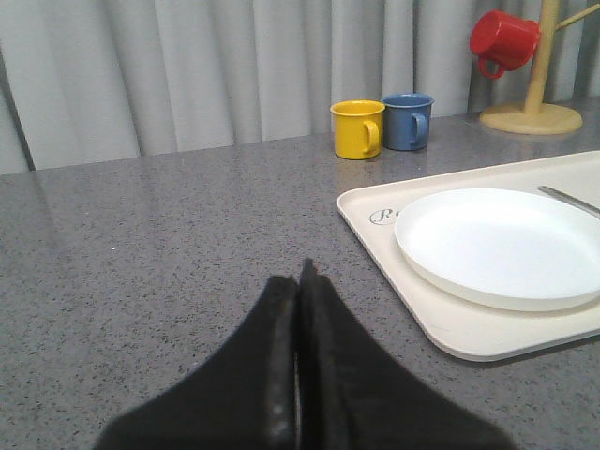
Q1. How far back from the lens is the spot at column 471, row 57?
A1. 0.790m

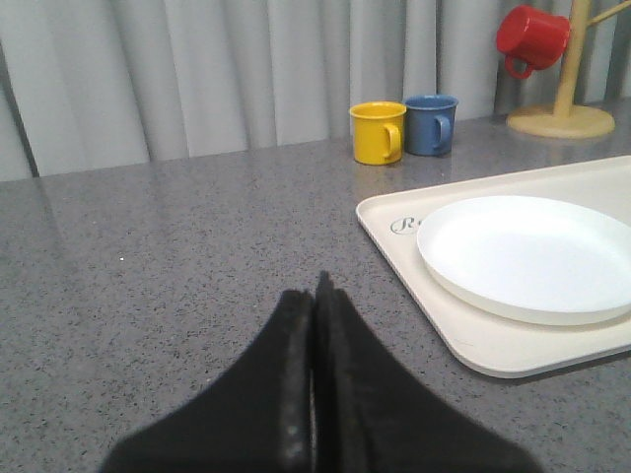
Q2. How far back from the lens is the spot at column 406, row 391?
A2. 0.072m

